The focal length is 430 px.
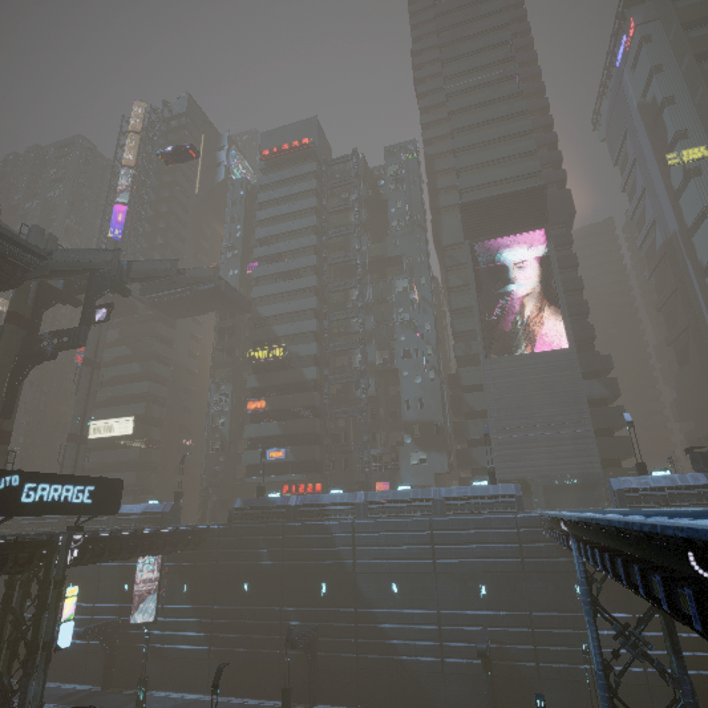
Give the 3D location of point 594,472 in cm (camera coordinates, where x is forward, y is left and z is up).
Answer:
(3788, -2201, -1083)

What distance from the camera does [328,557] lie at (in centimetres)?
3214

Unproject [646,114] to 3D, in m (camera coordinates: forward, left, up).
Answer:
(62.68, -43.50, 35.44)

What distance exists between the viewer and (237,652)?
3196 centimetres

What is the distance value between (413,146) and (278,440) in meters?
43.2

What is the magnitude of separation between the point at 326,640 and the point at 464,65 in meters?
64.7

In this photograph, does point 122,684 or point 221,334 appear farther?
point 221,334

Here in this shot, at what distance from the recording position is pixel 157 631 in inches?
1363

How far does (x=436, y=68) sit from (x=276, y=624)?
73571 mm

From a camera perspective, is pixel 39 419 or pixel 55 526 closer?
pixel 55 526

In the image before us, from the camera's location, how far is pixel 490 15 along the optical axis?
56.6 metres

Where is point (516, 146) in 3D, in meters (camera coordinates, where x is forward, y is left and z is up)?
(48.50, -18.57, 23.57)

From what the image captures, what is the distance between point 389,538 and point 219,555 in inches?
572

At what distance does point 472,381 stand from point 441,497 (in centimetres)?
1866

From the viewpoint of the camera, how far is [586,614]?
15496 mm

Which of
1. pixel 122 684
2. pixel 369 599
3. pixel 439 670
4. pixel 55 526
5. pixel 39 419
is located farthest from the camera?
pixel 39 419

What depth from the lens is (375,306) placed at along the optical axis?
5282cm

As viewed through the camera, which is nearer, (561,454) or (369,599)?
(369,599)

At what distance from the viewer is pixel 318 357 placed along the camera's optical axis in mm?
50909

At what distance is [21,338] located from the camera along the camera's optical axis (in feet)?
112

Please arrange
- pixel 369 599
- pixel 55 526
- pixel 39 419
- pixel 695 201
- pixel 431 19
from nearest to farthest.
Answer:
pixel 369 599 < pixel 55 526 < pixel 695 201 < pixel 431 19 < pixel 39 419

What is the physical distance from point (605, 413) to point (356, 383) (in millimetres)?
26393

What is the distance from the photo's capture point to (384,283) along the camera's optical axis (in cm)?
5345
